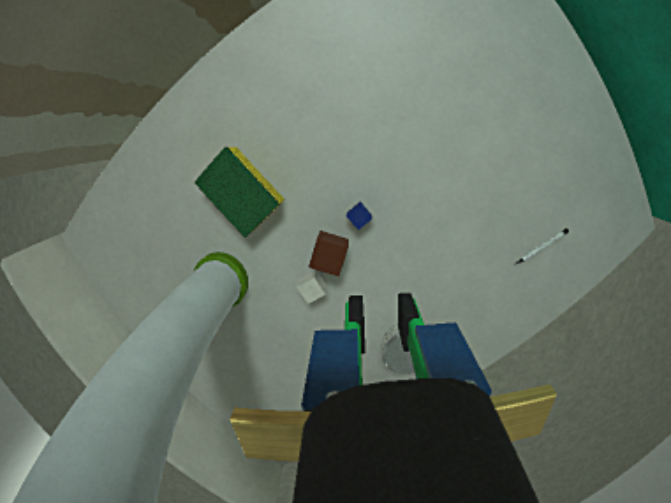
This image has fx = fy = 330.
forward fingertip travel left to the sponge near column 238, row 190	272 millimetres
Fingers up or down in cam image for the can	down
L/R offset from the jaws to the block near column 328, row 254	46 millimetres to the left
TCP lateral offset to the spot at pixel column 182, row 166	271 millimetres to the left
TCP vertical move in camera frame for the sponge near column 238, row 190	up
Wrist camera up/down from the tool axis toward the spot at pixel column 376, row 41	up
